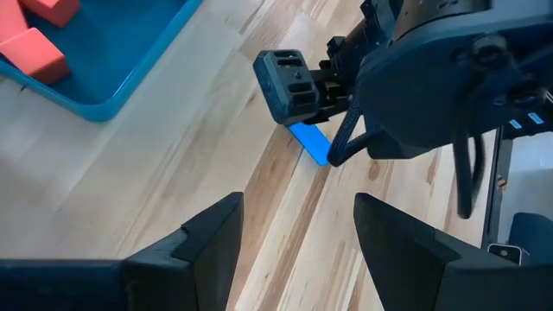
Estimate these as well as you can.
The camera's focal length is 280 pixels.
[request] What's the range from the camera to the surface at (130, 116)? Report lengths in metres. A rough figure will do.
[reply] Depth: 0.26 metres.
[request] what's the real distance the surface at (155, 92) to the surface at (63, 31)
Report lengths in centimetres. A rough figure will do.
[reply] I get 9 centimetres.
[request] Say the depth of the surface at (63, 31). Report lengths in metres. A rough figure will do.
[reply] Close to 0.25 metres.
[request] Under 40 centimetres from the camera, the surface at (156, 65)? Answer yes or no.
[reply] yes
